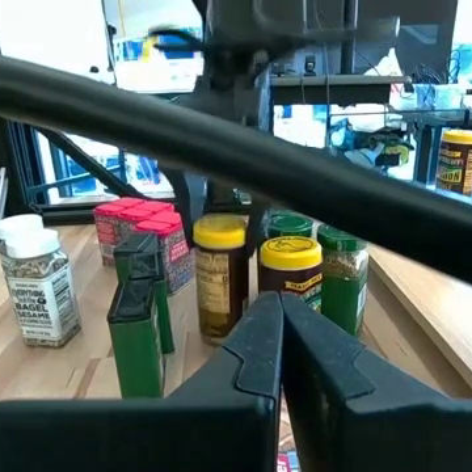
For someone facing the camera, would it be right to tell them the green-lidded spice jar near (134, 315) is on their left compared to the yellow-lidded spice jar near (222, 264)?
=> no
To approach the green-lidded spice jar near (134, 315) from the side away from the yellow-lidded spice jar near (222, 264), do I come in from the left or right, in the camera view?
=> left
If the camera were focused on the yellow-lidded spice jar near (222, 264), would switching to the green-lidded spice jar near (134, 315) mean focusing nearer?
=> yes
